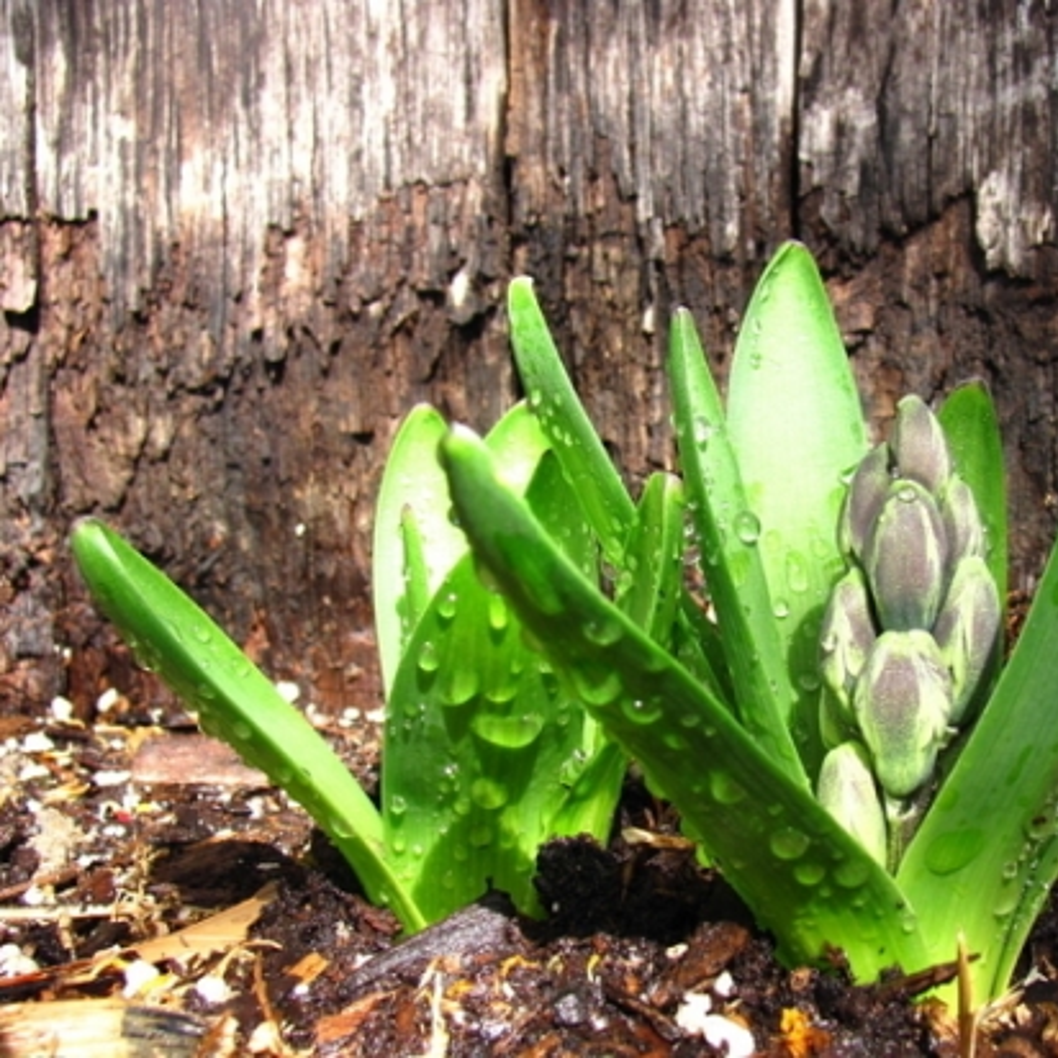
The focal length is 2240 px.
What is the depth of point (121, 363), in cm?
47.4
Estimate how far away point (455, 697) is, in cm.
34.4
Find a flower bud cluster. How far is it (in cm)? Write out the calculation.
Pixel: (900, 633)
Endpoints: (879, 858), (925, 407)
Apparent size = sqrt((925 - 879)**2 + (858 - 407)**2) = 453 px
Actual size ~ 6.8 cm
Distance from the camera = focal length * actual size / apparent size = 2240 * 6.8 / 453 = 33.6 cm
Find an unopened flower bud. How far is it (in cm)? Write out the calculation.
Pixel: (969, 633)
Endpoints: (959, 725), (974, 555)
Apparent size = sqrt((974 - 959)**2 + (725 - 555)**2) = 171 px
Actual size ~ 2.5 cm
Distance from the camera = focal length * actual size / apparent size = 2240 * 2.5 / 171 = 32.7 cm
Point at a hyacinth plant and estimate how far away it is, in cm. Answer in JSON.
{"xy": [784, 645], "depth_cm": 35.9}
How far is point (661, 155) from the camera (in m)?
0.45
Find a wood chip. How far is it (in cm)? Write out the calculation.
Pixel: (193, 763)
Endpoints: (134, 758), (268, 779)
Apparent size = sqrt((268 - 134)**2 + (779 - 758)**2) = 136 px
Actual size ~ 2.7 cm
Distance from the camera = focal length * actual size / apparent size = 2240 * 2.7 / 136 = 44.5 cm
